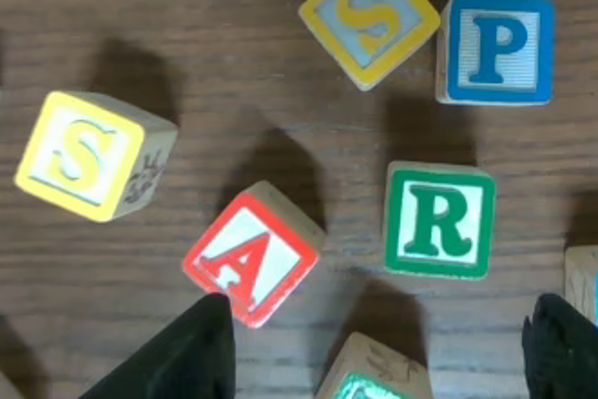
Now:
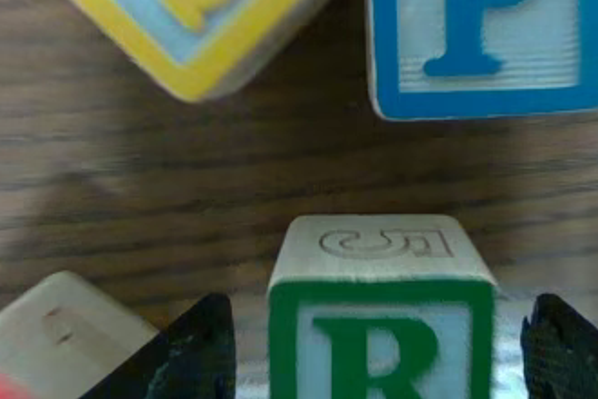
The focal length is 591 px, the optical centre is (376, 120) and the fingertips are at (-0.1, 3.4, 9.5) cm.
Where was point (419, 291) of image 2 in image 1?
[460, 179]
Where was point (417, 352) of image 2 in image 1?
[457, 208]
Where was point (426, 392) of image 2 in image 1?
[460, 228]
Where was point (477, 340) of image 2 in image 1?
[485, 204]
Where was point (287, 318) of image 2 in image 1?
[398, 186]
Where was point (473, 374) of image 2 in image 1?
[482, 221]
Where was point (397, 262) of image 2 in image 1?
[450, 167]
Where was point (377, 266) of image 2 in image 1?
[441, 167]
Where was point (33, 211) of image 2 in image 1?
[252, 147]
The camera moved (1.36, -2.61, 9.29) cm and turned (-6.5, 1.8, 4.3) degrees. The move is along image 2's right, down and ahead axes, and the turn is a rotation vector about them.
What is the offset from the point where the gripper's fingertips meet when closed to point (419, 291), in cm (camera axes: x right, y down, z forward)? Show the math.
Same point in image 1: (460, 179)
Lens distortion: small
Without the rotation = (460, 179) rotated by (6.5, -1.8, -4.3) degrees = (442, 106)
Shift in y = 106 − 291 = -185 px
Pixels from centre = 106 − 120 = -14 px
Depth = (focal length × move down − pixels from centre × move ahead) ÷ shift = (591 × (-2.61) − (-14) × 9.29) ÷ (-185) = (-1542.51 − (-130.06)) ÷ (-185) = -1412.45 ÷ (-185) = 7.6 cm
Right of the camera = (x − centre x) × depth ÷ focal length = (419 − 376) × 7.6 ÷ 591 = 0.6 cm
Down from the camera = (y − centre y) × depth ÷ focal length = (291 − 120) × 7.6 ÷ 591 = 2.2 cm
From the fingertips = (right, down, depth) − fingertips = (0.6, 2.2, 7.6) − (-0.1, 3.4, 9.5) = (0.7, -1.2, -1.9) cm
If I closed now, would that point be between the fingertips? no
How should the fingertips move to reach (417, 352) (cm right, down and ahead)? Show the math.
Same point in image 1: (457, 208)
Lens distortion: small
Without the rotation = (457, 208) rotated by (6.5, -1.8, -4.3) degrees = (441, 135)
Shift in y = 135 − 352 = -217 px
Pixels from centre = 135 − 120 = 15 px
Depth = (focal length × move down − pixels from centre × move ahead) ÷ shift = (591 × (-2.61) − 15 × 9.29) ÷ (-217) = (-1542.51 − 139.35) ÷ (-217) = -1681.86 ÷ (-217) = 7.8 cm
Right of the camera = (x − centre x) × depth ÷ focal length = (417 − 376) × 7.8 ÷ 591 = 0.5 cm
Down from the camera = (y − centre y) × depth ÷ focal length = (352 − 120) × 7.8 ÷ 591 = 3.1 cm
From the fingertips = (right, down, depth) − fingertips = (0.5, 3.1, 7.8) − (-0.1, 3.4, 9.5) = (0.6, -0.3, -1.7) cm
If I closed now, would that point be between the fingertips? maybe
